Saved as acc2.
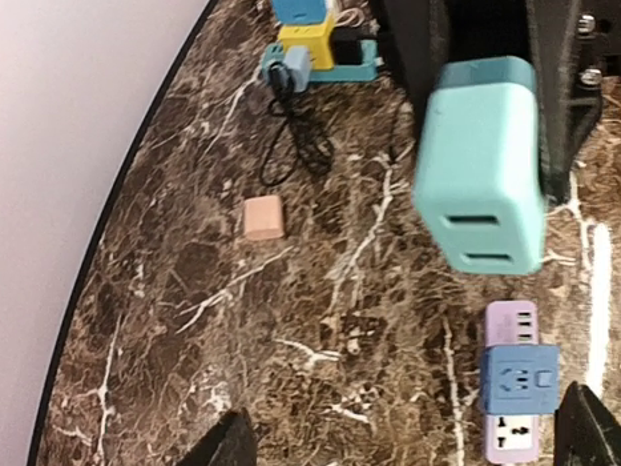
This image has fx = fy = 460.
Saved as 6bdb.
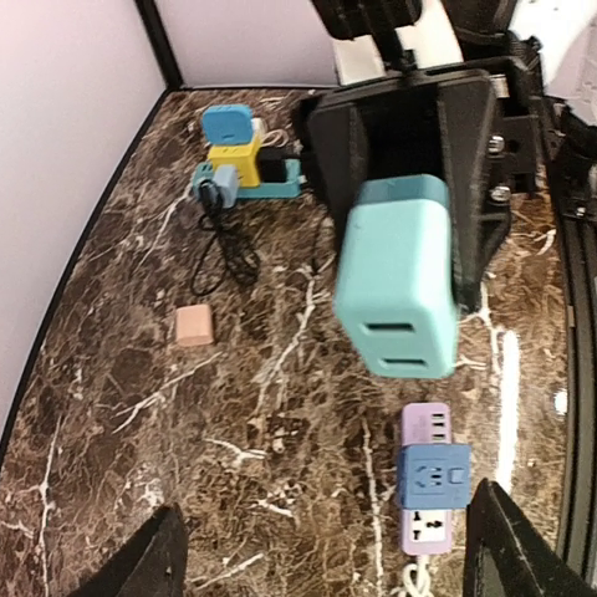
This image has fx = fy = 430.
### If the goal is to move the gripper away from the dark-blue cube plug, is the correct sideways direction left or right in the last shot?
left

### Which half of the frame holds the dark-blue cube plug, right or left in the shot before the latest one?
right

